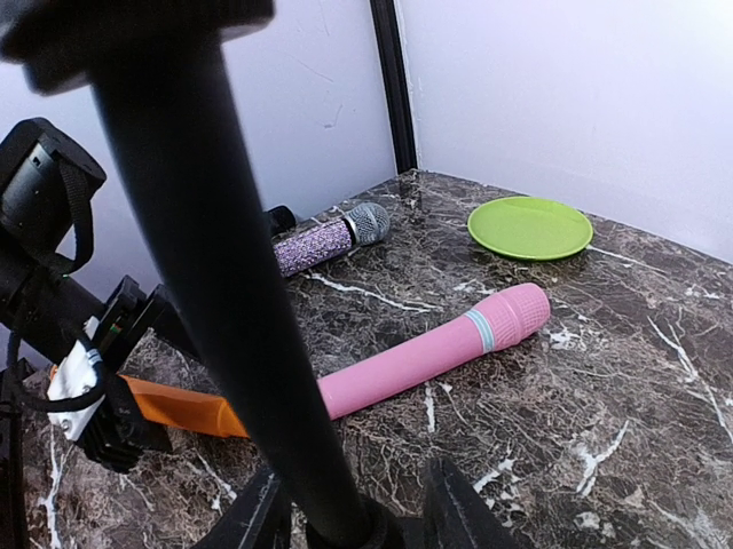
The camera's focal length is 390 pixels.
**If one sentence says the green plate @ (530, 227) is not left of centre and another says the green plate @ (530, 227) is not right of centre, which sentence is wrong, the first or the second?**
the second

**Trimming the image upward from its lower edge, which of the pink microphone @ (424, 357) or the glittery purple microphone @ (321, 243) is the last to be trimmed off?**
the glittery purple microphone

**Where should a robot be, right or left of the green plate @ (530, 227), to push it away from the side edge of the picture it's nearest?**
right

